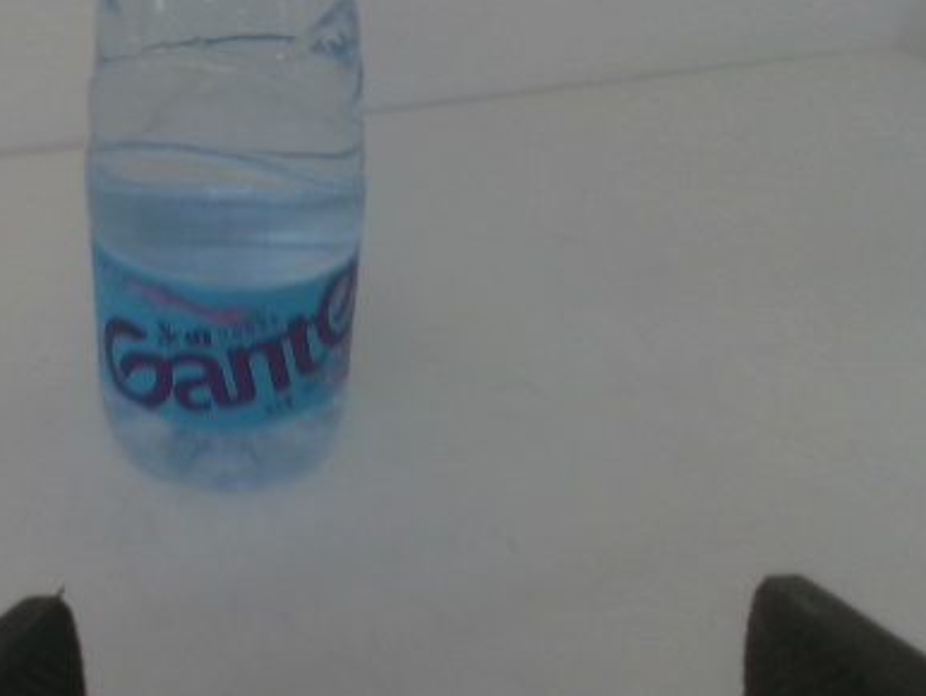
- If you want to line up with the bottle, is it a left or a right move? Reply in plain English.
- Should be left.
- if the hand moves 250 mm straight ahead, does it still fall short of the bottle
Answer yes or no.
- no
